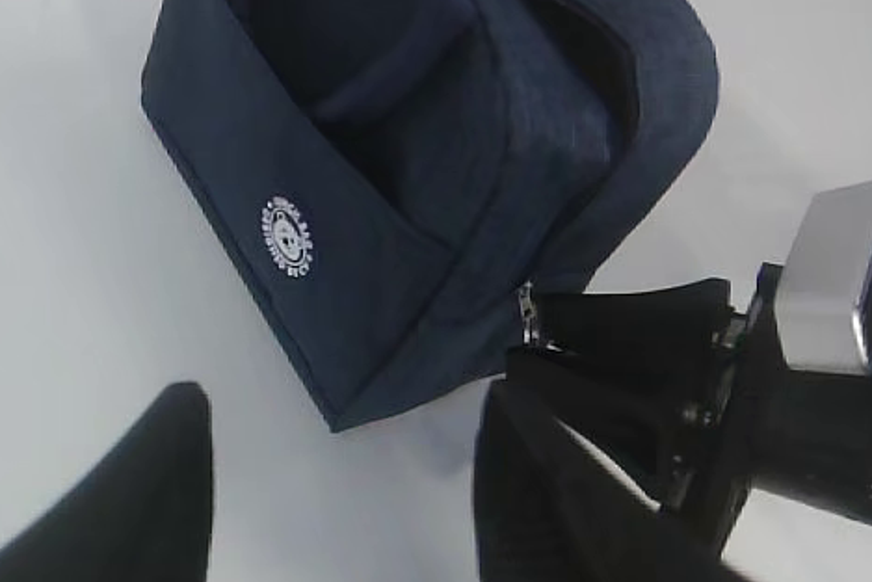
1. Operator question: how far should I jog the arm left/right and up/down to center on the bag near (430,79)?
Right: 0.03 m, up: 0.00 m
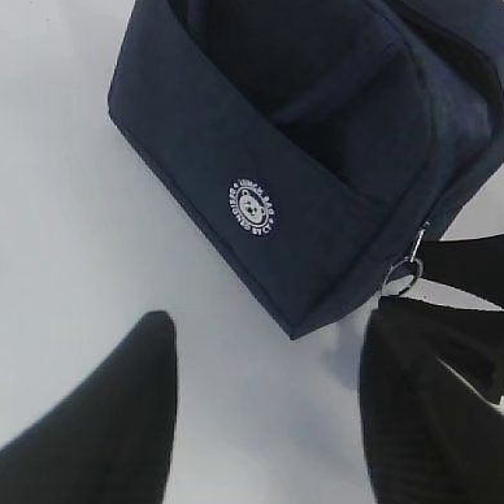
2. Operator question: how far should I jog the arm left/right and up/down to center on the bag near (324,85)?
Right: 0.03 m, up: 0.01 m
